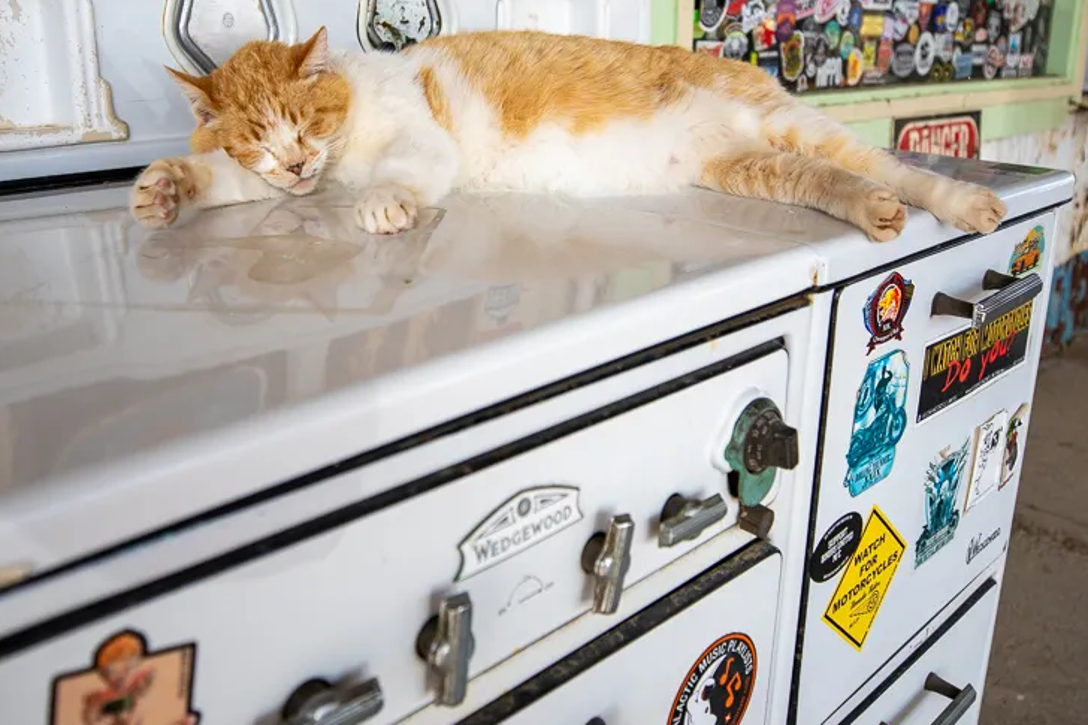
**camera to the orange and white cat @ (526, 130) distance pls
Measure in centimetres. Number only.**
96.1

